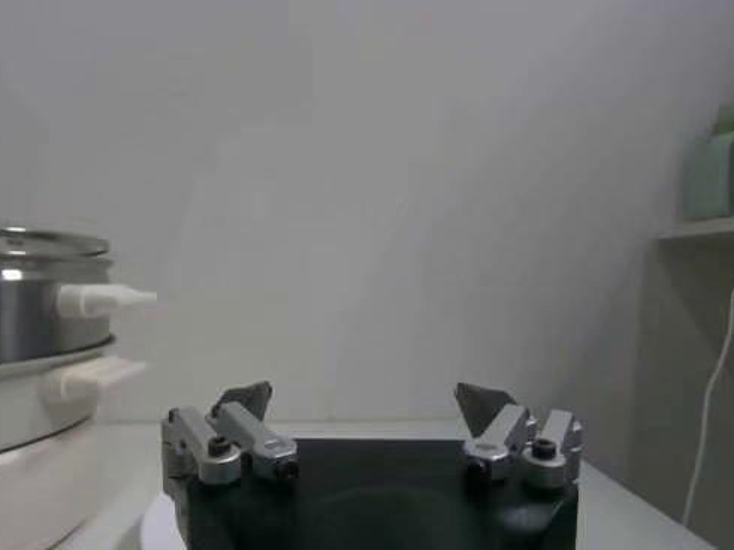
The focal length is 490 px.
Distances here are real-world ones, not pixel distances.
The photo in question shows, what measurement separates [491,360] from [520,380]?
0.056 meters

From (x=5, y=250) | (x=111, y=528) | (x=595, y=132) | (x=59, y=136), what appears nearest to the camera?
(x=5, y=250)

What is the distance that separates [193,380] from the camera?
67.8 cm

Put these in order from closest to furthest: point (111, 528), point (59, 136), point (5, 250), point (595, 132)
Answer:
point (5, 250) → point (111, 528) → point (59, 136) → point (595, 132)

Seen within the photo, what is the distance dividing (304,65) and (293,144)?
115 mm

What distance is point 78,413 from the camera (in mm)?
374

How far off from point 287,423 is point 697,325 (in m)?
0.654

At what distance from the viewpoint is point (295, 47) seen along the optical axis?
27.32 inches

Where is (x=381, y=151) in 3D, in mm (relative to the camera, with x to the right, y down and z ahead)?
(20, -179, 713)

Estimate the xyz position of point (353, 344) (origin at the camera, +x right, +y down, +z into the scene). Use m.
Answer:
(-0.021, 0.100, 0.709)

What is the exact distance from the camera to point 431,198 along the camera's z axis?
724 millimetres

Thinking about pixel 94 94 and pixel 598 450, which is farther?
pixel 598 450

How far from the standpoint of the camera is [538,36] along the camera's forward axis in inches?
29.26

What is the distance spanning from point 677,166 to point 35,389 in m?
0.879

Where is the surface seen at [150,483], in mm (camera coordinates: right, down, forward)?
(-219, 210, 480)

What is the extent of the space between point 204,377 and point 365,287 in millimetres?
262

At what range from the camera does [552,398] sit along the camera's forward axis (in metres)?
0.756

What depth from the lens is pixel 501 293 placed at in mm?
742

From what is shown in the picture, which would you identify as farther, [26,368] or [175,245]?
[175,245]

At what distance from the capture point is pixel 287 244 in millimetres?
695

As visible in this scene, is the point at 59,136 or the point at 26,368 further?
the point at 59,136

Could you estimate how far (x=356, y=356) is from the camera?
710 millimetres

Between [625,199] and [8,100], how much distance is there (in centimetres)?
90.8
